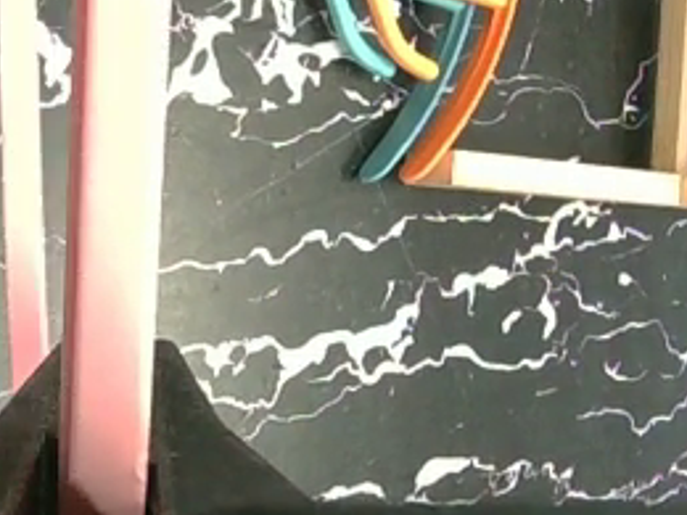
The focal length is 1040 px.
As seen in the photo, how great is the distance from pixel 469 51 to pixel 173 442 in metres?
0.301

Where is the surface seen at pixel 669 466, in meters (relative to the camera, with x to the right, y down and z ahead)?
(0.140, 0.091, 0.485)

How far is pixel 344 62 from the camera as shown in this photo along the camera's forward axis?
35.9 cm

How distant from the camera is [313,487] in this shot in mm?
361

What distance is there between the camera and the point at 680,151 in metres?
0.445

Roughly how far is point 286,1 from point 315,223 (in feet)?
0.243

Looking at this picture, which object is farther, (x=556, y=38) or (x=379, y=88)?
(x=556, y=38)

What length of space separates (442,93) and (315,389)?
0.114m

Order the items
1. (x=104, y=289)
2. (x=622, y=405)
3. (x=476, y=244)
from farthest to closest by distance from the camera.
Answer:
(x=622, y=405) → (x=476, y=244) → (x=104, y=289)

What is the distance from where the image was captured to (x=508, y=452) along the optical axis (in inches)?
16.58

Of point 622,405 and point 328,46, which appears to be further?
point 622,405

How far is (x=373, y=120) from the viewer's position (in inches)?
14.48

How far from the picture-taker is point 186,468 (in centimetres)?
9.2

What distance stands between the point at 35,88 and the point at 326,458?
0.533ft

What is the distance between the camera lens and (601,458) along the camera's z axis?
17.93 inches

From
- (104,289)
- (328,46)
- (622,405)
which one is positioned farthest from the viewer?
(622,405)

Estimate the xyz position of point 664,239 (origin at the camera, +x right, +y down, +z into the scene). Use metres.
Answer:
(0.135, -0.008, 0.473)

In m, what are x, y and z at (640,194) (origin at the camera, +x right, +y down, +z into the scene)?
(0.112, -0.025, 0.423)

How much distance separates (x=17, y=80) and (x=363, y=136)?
0.423ft

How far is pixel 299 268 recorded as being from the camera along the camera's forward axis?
0.352m

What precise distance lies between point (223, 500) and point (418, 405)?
309 mm

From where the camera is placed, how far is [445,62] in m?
0.366

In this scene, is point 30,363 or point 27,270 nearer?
point 30,363
